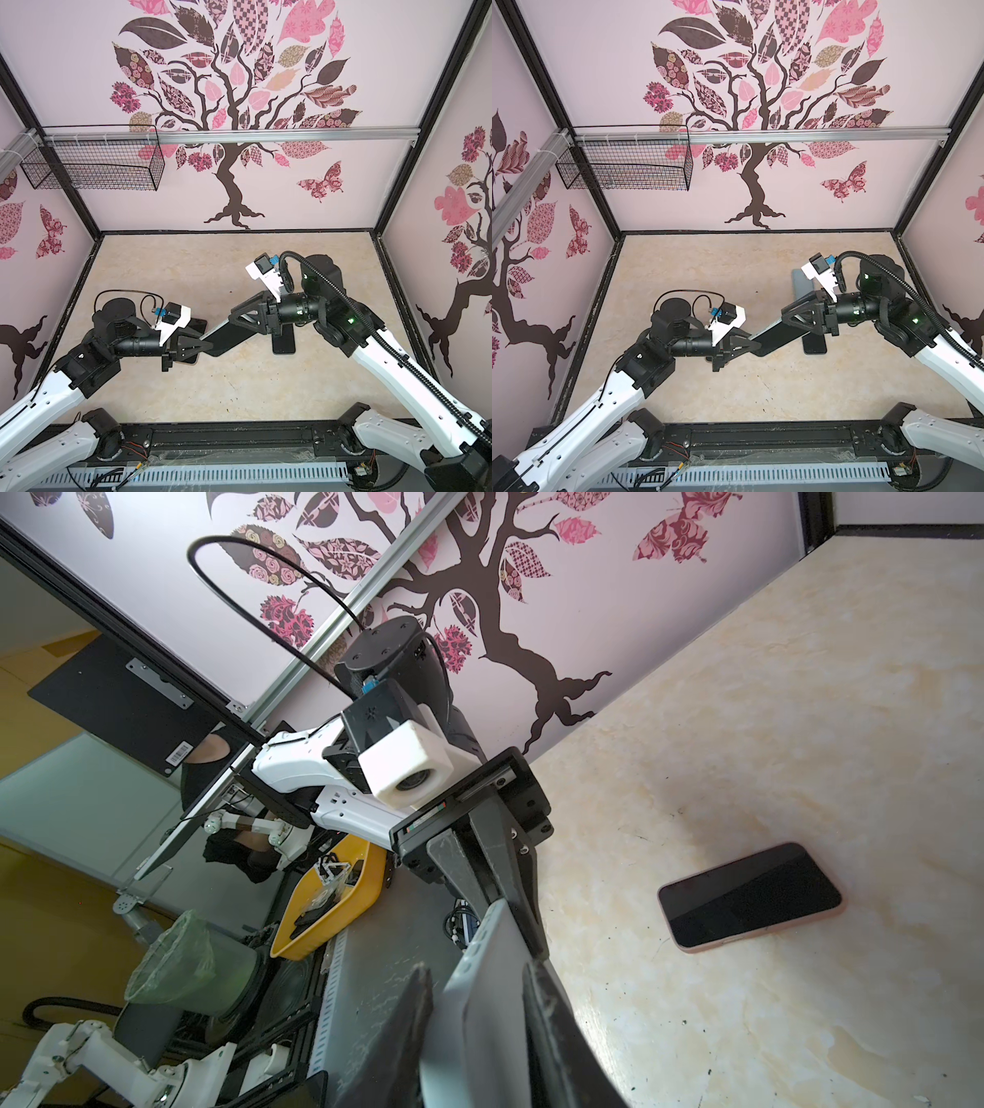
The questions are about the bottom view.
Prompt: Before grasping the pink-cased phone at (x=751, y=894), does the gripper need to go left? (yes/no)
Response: no

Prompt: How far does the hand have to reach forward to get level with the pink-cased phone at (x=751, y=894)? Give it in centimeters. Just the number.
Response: 20.2

